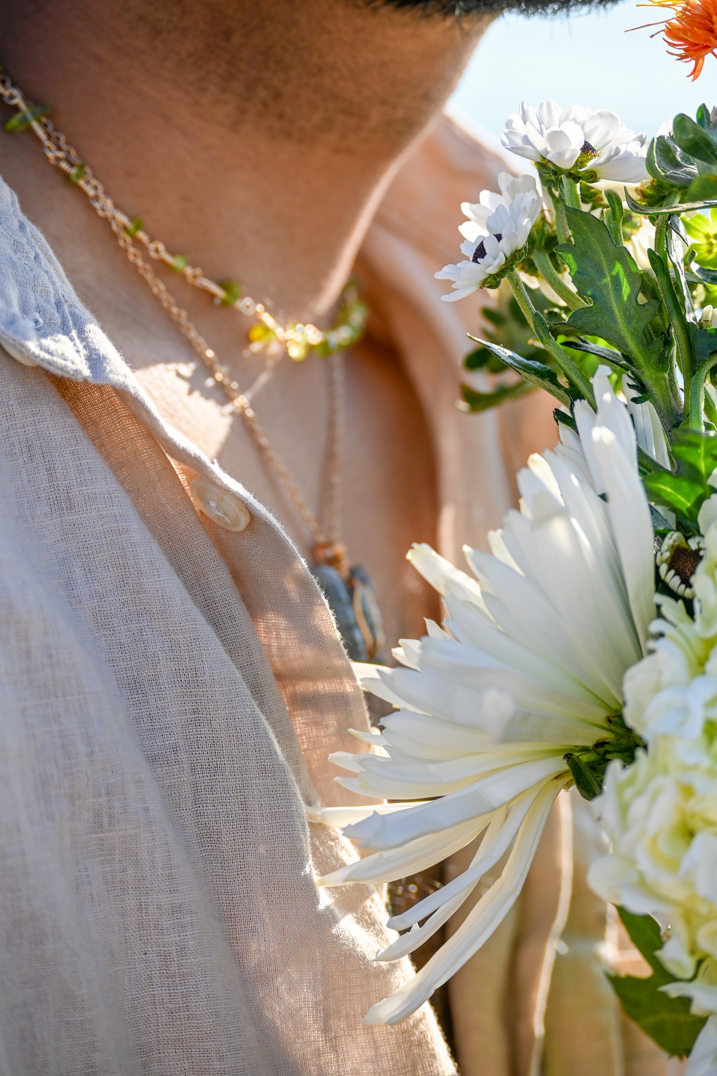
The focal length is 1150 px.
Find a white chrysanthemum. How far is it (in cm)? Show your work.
Position in the image: (503, 687)
Edges: (369, 1020), (621, 407)
Size in pixels = sqrt((621 - 369)^2 + (1020 - 407)^2) = 663 px
Real size ≈ 12.3 cm
Depth = focal length * real size / size in pixels = 1150 * 12.3 / 663 = 21.3 cm
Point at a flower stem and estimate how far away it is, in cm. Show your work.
Position in the image: (672, 306)
Edges: (657, 223), (698, 427)
Size in pixels = sqrt((698 - 657)^2 + (427 - 223)^2) = 208 px
Real size ≈ 4.3 cm
Depth = focal length * real size / size in pixels = 1150 * 4.3 / 208 = 23.8 cm
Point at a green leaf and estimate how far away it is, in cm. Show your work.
Position in the image: (606, 287)
Edges: (574, 210), (641, 368)
Size in pixels = sqrt((641 - 574)^2 + (368 - 210)^2) = 172 px
Real size ≈ 3.6 cm
Depth = focal length * real size / size in pixels = 1150 * 3.6 / 172 = 24.1 cm
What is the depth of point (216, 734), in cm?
28.1
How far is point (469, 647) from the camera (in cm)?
21.1
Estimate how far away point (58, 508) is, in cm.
28.1
